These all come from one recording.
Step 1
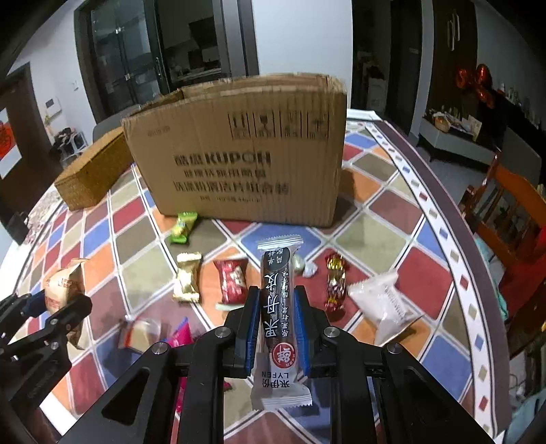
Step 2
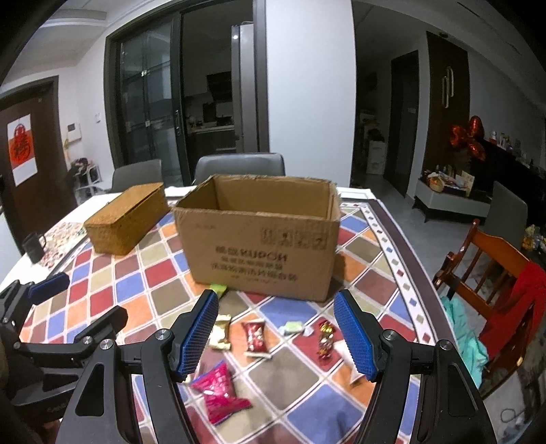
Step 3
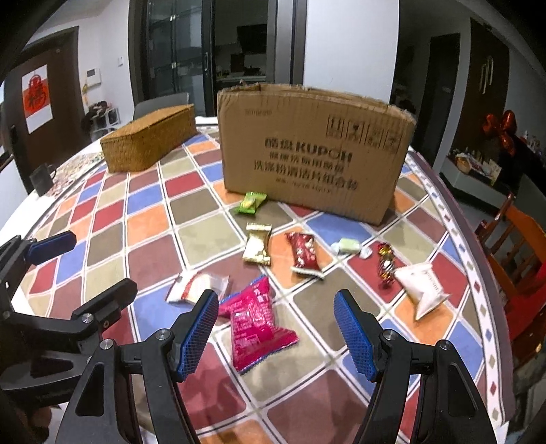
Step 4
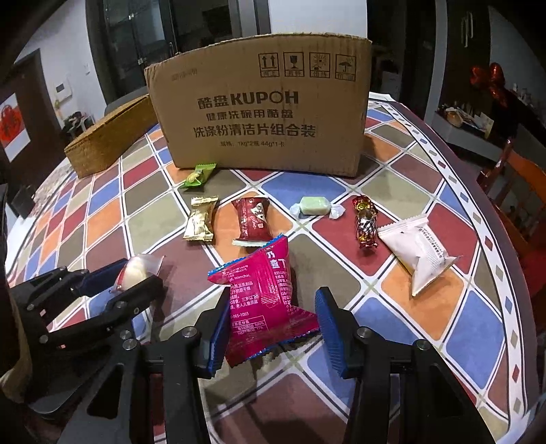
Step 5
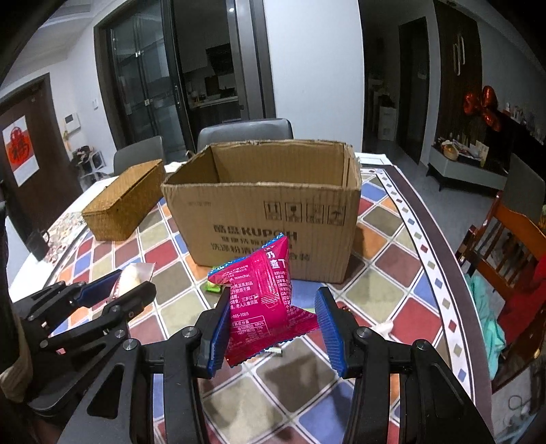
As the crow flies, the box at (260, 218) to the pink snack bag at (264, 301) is 13.3 centimeters.
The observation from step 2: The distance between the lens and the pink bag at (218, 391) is 17.6 centimeters.
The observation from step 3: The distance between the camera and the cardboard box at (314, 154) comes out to 22.6 centimeters.
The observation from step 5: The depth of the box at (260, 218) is 22.5 centimeters.
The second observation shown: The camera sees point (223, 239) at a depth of 28.1 centimeters.
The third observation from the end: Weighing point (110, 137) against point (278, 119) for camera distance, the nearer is point (278, 119).
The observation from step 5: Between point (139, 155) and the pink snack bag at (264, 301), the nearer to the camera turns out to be the pink snack bag at (264, 301).
